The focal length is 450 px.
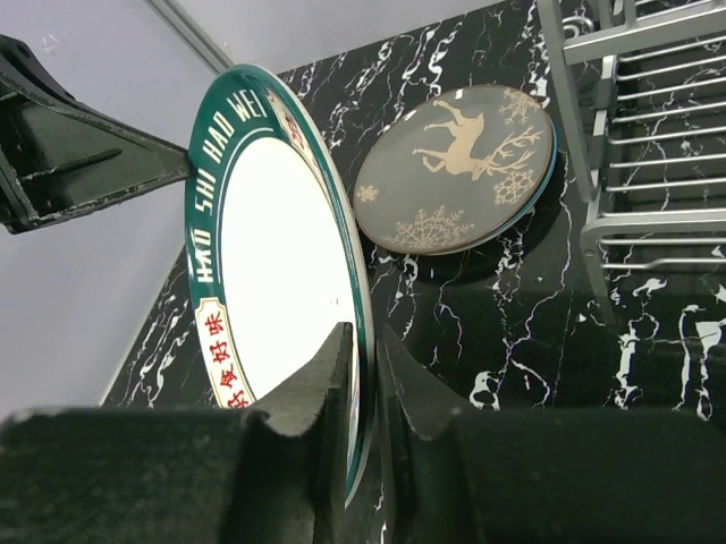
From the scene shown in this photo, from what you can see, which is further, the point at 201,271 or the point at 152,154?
the point at 201,271

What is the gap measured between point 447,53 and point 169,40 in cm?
49.8

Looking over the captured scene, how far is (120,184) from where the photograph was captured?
23.7 centimetres

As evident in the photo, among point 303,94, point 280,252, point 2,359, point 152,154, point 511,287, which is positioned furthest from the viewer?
point 303,94

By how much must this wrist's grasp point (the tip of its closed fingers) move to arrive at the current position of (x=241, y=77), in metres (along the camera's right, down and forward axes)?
(-0.050, -0.101, 0.031)

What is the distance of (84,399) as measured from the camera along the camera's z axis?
69.4 cm

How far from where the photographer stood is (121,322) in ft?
2.405

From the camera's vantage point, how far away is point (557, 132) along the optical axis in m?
0.435

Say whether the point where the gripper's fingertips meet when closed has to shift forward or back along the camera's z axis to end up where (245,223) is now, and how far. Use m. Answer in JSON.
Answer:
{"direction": "forward", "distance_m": 0.084}

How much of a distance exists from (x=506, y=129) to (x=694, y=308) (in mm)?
238

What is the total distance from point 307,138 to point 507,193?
0.312 meters

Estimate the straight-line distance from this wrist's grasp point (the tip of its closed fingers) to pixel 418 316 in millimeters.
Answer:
277

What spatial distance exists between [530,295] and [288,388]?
0.322m

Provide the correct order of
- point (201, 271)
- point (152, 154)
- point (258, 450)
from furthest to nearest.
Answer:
point (201, 271) → point (152, 154) → point (258, 450)

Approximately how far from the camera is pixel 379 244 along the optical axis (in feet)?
1.469

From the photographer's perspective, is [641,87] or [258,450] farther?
[641,87]

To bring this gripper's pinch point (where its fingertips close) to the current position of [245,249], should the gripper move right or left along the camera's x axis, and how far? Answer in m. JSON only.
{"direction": "left", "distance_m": 0.064}

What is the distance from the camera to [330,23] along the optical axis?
707mm

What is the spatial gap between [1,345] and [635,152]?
0.798m

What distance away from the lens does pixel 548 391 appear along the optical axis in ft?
1.084

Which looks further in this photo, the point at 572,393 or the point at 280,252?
the point at 572,393

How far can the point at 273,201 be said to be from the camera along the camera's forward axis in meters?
0.208

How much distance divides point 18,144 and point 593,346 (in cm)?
38.0

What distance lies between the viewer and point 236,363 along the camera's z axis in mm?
255

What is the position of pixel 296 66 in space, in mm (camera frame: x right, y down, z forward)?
(-131, -389, 815)

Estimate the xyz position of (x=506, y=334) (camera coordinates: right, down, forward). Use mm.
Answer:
(115, 48, 368)

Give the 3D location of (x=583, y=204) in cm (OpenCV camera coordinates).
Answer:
(18.9, -6.3, 38.7)
